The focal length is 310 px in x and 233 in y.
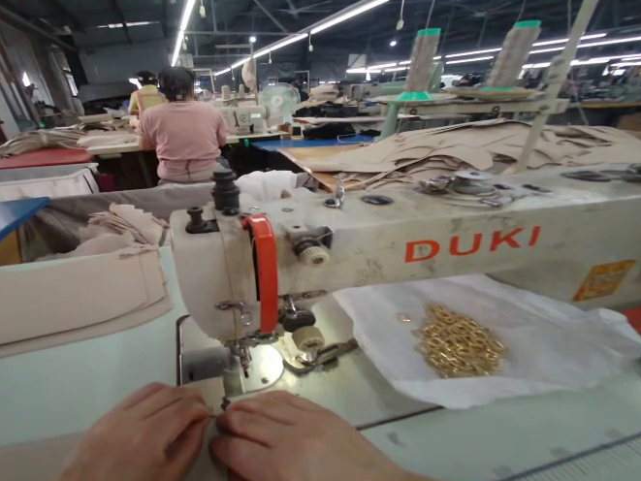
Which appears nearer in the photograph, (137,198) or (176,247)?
(176,247)

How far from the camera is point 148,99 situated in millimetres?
2121

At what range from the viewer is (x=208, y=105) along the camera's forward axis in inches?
52.43

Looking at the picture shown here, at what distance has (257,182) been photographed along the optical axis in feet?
3.283

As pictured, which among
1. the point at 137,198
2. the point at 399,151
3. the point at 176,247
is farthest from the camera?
the point at 399,151

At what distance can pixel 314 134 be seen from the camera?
1906 mm

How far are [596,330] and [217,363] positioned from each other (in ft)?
1.058

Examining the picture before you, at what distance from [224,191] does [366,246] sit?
0.106 meters

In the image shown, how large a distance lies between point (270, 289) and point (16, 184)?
142.5cm

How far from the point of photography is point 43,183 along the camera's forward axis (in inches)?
38.58

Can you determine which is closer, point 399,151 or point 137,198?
point 137,198

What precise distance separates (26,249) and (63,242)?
9.8 cm

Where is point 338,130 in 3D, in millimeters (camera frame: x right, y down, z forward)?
(113, -916, 1934)

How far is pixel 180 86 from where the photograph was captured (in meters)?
1.255

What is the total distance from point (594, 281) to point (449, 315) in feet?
0.450

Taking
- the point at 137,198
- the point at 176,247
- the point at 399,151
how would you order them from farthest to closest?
the point at 399,151 > the point at 137,198 > the point at 176,247

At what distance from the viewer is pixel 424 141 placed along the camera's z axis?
1013 mm

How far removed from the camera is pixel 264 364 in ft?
1.058

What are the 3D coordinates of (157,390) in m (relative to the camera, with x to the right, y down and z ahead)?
(-0.122, 0.150, 0.234)

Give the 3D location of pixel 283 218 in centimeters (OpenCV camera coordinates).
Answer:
(-2.4, -1.9, 20.3)

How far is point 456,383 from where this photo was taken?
1.001 ft

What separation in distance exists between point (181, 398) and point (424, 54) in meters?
0.647
